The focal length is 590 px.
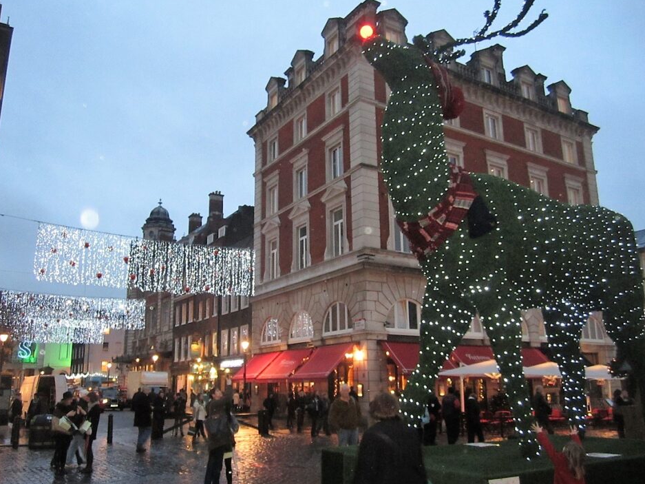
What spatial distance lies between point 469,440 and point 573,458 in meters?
9.94

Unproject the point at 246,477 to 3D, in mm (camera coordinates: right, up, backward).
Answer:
(-1421, -4373, -10957)

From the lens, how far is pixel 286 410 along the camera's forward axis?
2873 centimetres

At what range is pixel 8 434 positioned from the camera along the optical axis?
826 inches

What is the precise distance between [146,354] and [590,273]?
1975 inches

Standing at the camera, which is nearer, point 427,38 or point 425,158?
point 425,158

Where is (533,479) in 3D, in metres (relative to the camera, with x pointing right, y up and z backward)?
(2.37, -2.67, -6.68)

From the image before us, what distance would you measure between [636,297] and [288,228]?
21283mm

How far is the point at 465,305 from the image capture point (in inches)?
302

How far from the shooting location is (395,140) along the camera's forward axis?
8.02 metres

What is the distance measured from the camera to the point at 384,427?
3852mm

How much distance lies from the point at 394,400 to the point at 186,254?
2517cm

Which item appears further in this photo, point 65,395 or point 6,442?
point 6,442

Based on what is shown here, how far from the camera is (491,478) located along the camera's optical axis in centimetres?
633

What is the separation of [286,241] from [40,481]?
19.0 m

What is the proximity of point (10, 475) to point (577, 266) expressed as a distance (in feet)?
36.2

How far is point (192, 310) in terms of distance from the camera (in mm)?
46141

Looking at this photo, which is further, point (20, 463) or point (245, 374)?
point (245, 374)

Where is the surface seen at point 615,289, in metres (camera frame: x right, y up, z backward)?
(4.17, -0.68, -8.51)

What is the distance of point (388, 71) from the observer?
8297mm

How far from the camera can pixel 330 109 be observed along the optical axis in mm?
26960

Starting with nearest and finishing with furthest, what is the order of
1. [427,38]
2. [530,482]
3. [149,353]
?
[530,482]
[427,38]
[149,353]

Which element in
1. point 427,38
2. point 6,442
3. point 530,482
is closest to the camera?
point 530,482
